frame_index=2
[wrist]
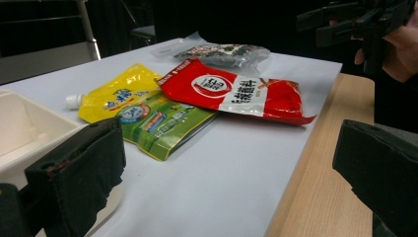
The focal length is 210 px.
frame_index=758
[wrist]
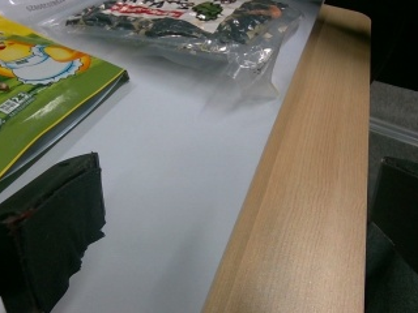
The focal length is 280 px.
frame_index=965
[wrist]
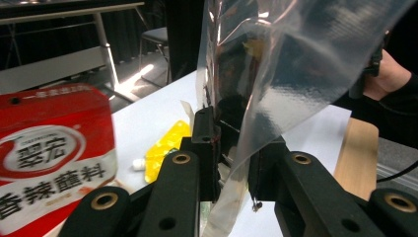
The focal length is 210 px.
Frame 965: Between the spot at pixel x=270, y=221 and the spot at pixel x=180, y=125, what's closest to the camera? the spot at pixel x=270, y=221
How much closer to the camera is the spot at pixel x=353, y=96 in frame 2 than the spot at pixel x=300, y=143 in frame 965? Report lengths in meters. 0.064 metres
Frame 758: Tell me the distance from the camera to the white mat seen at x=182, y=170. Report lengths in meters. about 0.168 metres
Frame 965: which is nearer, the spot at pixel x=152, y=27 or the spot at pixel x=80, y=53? the spot at pixel x=80, y=53
